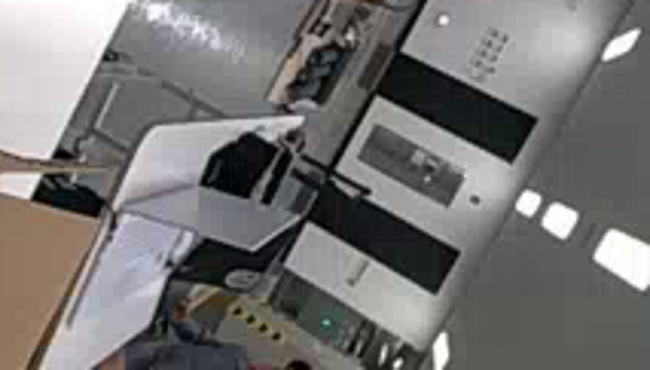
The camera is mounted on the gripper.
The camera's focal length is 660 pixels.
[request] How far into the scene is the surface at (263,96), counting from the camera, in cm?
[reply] About 452.9 centimeters.
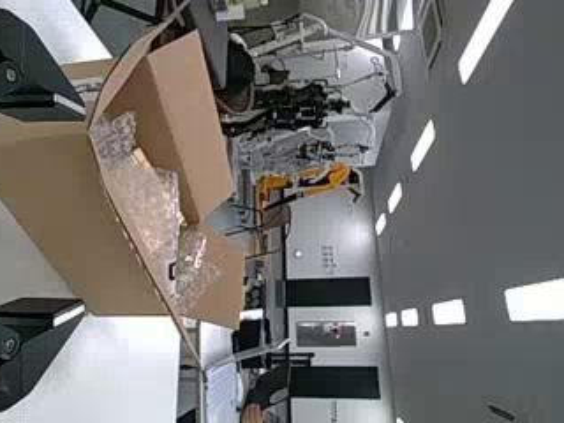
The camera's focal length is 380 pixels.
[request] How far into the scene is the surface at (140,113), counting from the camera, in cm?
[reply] About 40.1 centimeters.
